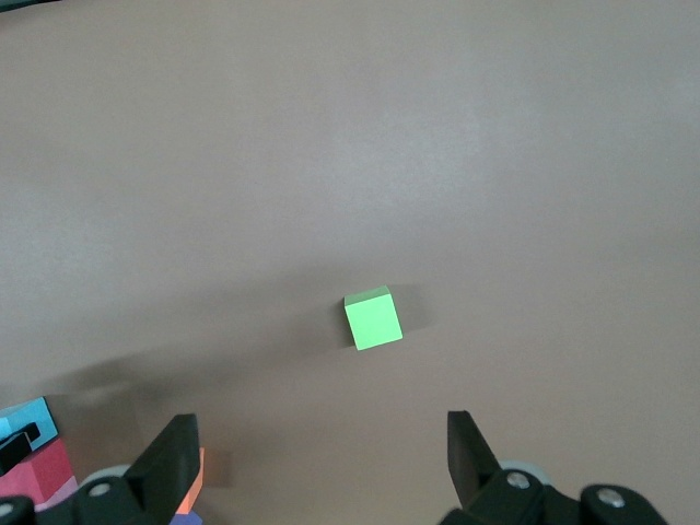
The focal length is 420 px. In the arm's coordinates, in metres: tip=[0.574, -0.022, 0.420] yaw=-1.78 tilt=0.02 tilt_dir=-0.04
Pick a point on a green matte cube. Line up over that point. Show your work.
Green matte cube: at (370, 311)
Where the gripper would land: (342, 276)
Offset right in the picture ≈ 0.034 m
Offset up in the picture ≈ -0.037 m
Picture right, in the arm's axes = (cos(yaw), sin(yaw)) = (cos(-1.78), sin(-1.78)) = (-0.208, -0.978)
Picture up, in the arm's axes = (-sin(yaw), cos(yaw)) = (0.978, -0.208)
Move = offset right · picture right + offset up · picture up = 0.034 · (-0.208, -0.978) + (-0.037) · (0.978, -0.208) = (-0.043, -0.026) m
New position = tip + move = (0.574, -0.022) + (-0.043, -0.026) = (0.531, -0.048) m
Length of the move = √((-0.043)² + (-0.026)²) = 0.050 m
Lined up already (within 0.02 m)? 0.050 ≥ 0.02, so no
